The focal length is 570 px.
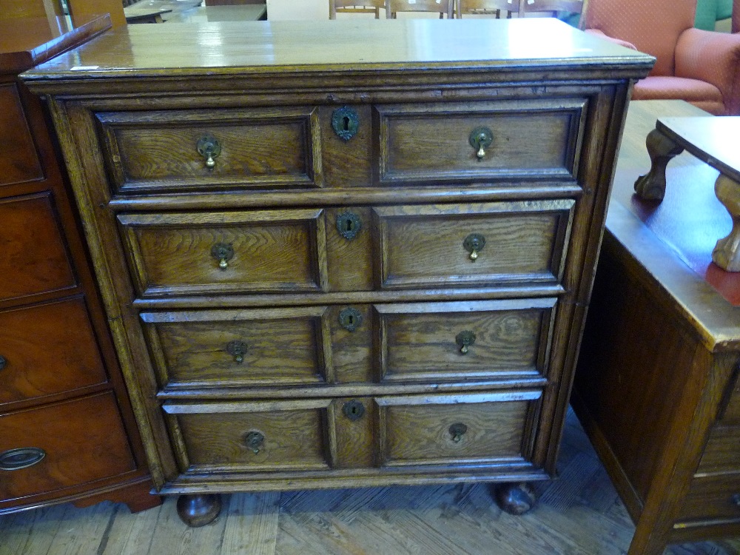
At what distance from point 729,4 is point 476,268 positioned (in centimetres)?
345

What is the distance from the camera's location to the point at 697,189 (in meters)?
1.37

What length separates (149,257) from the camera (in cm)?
99

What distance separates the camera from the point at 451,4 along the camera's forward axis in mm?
2363

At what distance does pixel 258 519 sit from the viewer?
54.0 inches

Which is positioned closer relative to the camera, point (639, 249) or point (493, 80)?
point (493, 80)

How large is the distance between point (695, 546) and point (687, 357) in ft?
1.89

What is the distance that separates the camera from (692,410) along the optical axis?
97 centimetres

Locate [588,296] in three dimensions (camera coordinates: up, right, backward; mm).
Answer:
(-35, 404, -1060)

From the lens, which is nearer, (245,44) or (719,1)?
(245,44)

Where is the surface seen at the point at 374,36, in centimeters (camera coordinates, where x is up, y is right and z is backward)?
(45, 1, -107)

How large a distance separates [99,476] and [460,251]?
3.14 feet

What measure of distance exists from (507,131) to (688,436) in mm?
613

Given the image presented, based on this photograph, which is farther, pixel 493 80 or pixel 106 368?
pixel 106 368

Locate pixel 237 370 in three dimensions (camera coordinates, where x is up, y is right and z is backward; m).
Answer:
(-0.18, -0.26, -1.13)

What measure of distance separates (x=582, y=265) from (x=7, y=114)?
0.99 metres

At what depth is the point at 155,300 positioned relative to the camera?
1.03 meters

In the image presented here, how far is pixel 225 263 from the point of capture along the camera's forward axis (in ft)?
3.27

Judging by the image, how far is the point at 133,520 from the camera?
1.38 metres

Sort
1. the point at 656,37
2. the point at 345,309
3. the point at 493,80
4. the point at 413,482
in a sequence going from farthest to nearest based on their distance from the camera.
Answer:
the point at 656,37
the point at 413,482
the point at 345,309
the point at 493,80

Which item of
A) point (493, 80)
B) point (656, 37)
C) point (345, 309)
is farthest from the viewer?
point (656, 37)

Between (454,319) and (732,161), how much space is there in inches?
21.9

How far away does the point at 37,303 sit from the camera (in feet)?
3.50
